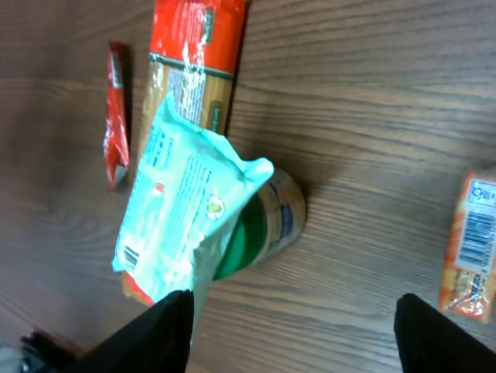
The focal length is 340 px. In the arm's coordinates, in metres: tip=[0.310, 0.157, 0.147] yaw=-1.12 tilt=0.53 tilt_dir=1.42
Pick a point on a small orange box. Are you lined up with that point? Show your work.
Small orange box: pixel (481, 247)
Going straight down, the gripper lands at: (395, 209)
Offset right in the image ≈ 0.051 m
Offset up in the image ≈ -0.004 m
Image right, in the arm's axes = (cos(yaw), sin(yaw)) = (cos(-1.12), sin(-1.12)) = (0.436, -0.900)
Image up, in the arm's axes = (-sin(yaw), cos(yaw)) = (0.900, 0.436)
Move = offset right × image right + offset up × image up = 0.051 × (0.436, -0.900) + (-0.004) × (0.900, 0.436) = (0.019, -0.048) m
New position = tip + move = (0.310, 0.157) + (0.019, -0.048) = (0.329, 0.109) m
Length of the move = √(0.019² + (-0.048)²) = 0.052 m
Lined up (within 0.02 m)? 0.052 ≥ 0.02, so no
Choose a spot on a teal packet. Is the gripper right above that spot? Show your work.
Teal packet: pixel (180, 197)
Going straight down, the gripper lands at: (395, 209)
Offset right in the image ≈ -0.092 m
Offset up in the image ≈ 0.017 m
Image right, in the arm's axes = (cos(yaw), sin(yaw)) = (cos(-1.12), sin(-1.12)) = (0.436, -0.900)
Image up, in the arm's axes = (-sin(yaw), cos(yaw)) = (0.900, 0.436)
Move = offset right × image right + offset up × image up = -0.092 × (0.436, -0.900) + 0.017 × (0.900, 0.436) = (-0.025, 0.090) m
New position = tip + move = (0.310, 0.157) + (-0.025, 0.090) = (0.285, 0.247) m
Length of the move = √((-0.025)² + 0.090²) = 0.093 m
Lined up (within 0.02 m)? 0.093 ≥ 0.02, so no
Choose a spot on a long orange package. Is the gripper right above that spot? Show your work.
Long orange package: pixel (192, 57)
Going straight down, the gripper lands at: (395, 209)
Offset right in the image ≈ -0.149 m
Offset up in the image ≈ 0.109 m
Image right, in the arm's axes = (cos(yaw), sin(yaw)) = (cos(-1.12), sin(-1.12)) = (0.436, -0.900)
Image up, in the arm's axes = (-sin(yaw), cos(yaw)) = (0.900, 0.436)
Move = offset right × image right + offset up × image up = -0.149 × (0.436, -0.900) + 0.109 × (0.900, 0.436) = (0.033, 0.182) m
New position = tip + move = (0.310, 0.157) + (0.033, 0.182) = (0.343, 0.339) m
Length of the move = √(0.033² + 0.182²) = 0.185 m
Lined up (within 0.02 m)? 0.185 ≥ 0.02, so no
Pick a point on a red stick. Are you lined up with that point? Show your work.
Red stick: pixel (117, 109)
Going straight down, the gripper lands at: (395, 209)
Offset right in the image ≈ -0.268 m
Offset up in the image ≈ 0.075 m
Image right, in the arm's axes = (cos(yaw), sin(yaw)) = (cos(-1.12), sin(-1.12)) = (0.436, -0.900)
Image up, in the arm's axes = (-sin(yaw), cos(yaw)) = (0.900, 0.436)
Move = offset right × image right + offset up × image up = -0.268 × (0.436, -0.900) + 0.075 × (0.900, 0.436) = (-0.049, 0.274) m
New position = tip + move = (0.310, 0.157) + (-0.049, 0.274) = (0.261, 0.431) m
Length of the move = √((-0.049)² + 0.274²) = 0.278 m
Lined up (within 0.02 m)? 0.278 ≥ 0.02, so no
